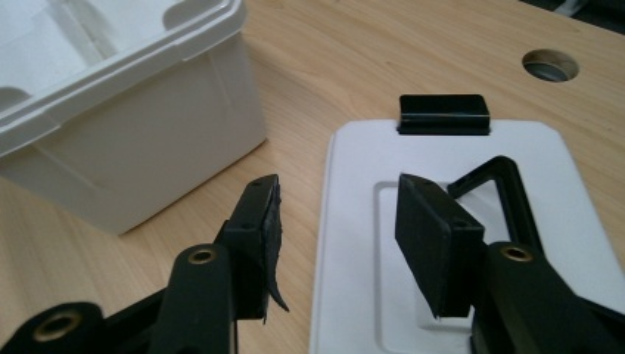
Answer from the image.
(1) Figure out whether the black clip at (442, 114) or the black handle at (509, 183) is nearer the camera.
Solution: Pretty sure it's the black handle.
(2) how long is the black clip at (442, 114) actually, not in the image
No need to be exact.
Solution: That's around 6 cm.
